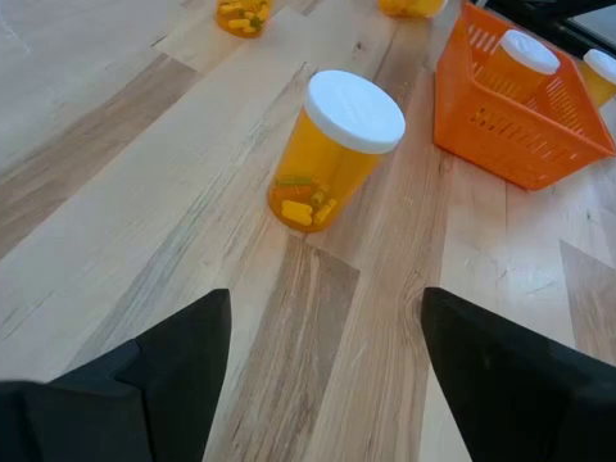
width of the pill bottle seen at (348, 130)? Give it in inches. 1.5 inches
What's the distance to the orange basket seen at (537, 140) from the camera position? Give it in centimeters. 28.2 centimeters
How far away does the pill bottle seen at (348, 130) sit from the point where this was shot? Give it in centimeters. 16.0 centimeters
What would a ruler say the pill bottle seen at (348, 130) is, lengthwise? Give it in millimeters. 76 millimeters
